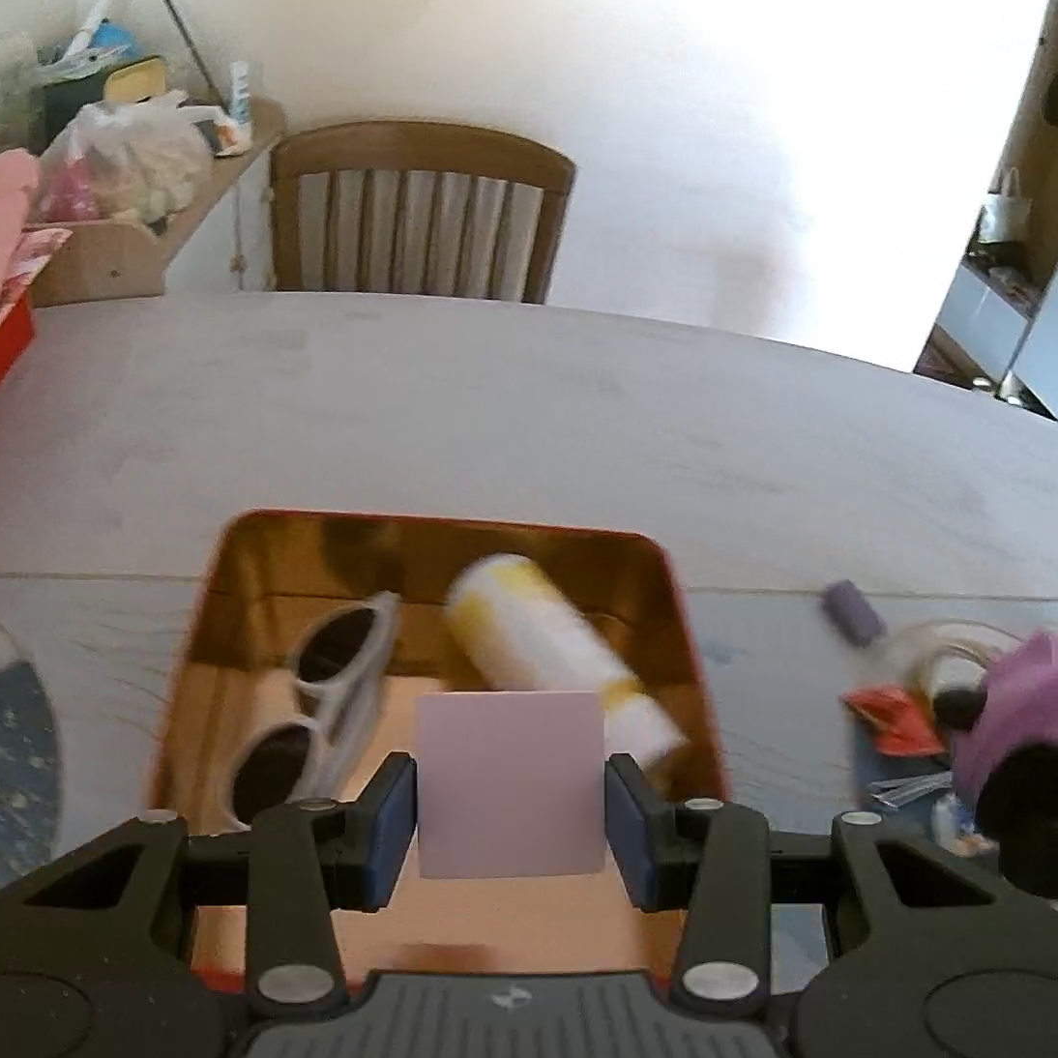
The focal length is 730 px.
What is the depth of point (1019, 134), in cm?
193.4
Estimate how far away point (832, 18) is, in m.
0.797
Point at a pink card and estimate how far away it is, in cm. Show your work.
Pixel: (508, 762)
Endpoints: (507, 693), (511, 876)
Apparent size = √((511 - 507)² + (876 - 693)²) = 183 px
Actual size ≈ 3.9 cm
Depth = focal length · actual size / apparent size = 730 · 3.9 / 183 = 15.6 cm
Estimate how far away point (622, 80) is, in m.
0.903
